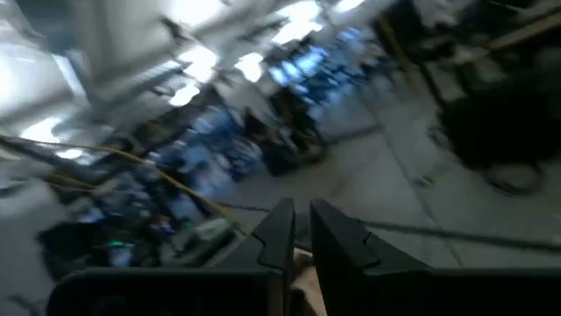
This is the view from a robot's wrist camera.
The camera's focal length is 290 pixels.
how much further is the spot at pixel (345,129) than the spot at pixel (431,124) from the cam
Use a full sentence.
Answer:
Along the optical axis, the spot at pixel (345,129) is offset behind the spot at pixel (431,124) by 117 centimetres.
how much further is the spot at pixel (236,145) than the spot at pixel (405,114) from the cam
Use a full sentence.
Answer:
Along the optical axis, the spot at pixel (236,145) is offset behind the spot at pixel (405,114) by 79 centimetres.
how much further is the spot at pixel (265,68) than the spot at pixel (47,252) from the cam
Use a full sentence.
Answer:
Along the optical axis, the spot at pixel (265,68) is offset behind the spot at pixel (47,252) by 105 centimetres.
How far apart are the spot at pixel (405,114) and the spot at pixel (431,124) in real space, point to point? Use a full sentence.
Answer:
The Euclidean distance from the spot at pixel (405,114) to the spot at pixel (431,124) measures 68 centimetres.
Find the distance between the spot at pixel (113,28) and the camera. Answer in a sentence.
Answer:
The distance from the camera to the spot at pixel (113,28) comes out to 329 centimetres.
